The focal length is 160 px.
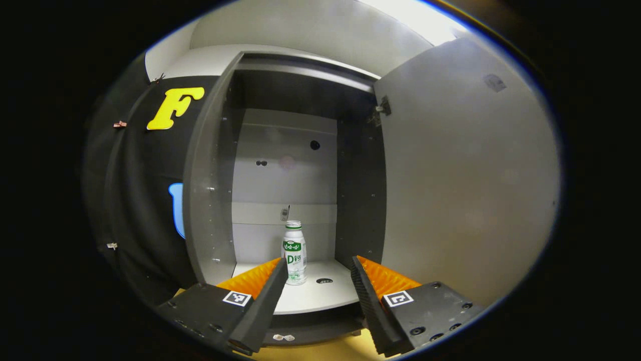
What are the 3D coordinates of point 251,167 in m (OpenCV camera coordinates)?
(-0.217, -0.054, 0.478)

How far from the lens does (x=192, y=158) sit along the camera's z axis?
6.91 inches

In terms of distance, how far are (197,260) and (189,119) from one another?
0.76 meters

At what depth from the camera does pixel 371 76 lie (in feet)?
1.07

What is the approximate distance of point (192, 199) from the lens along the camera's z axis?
0.574 feet

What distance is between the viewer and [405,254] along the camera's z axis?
235mm

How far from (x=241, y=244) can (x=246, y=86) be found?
53.5 cm

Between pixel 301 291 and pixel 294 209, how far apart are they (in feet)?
0.94

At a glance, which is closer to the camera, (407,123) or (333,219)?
(407,123)

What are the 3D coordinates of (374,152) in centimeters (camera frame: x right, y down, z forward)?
(13.2, -8.2, 36.0)

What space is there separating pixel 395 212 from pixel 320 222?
0.30 meters

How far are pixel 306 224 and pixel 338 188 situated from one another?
178 mm

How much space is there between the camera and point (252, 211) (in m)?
0.46

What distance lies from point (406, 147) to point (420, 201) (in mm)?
113

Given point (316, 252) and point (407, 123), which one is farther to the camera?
point (316, 252)

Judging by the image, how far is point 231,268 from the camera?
0.34 m

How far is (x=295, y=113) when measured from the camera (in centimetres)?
54.2

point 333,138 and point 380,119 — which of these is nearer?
point 380,119

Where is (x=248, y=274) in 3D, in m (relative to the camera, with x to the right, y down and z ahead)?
(-0.059, 0.086, 0.103)

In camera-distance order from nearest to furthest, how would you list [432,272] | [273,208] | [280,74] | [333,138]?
[432,272]
[280,74]
[273,208]
[333,138]

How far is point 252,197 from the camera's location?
18.42 inches

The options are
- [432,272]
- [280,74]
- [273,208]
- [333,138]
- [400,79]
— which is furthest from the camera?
[333,138]

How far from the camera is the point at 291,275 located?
1.132 feet
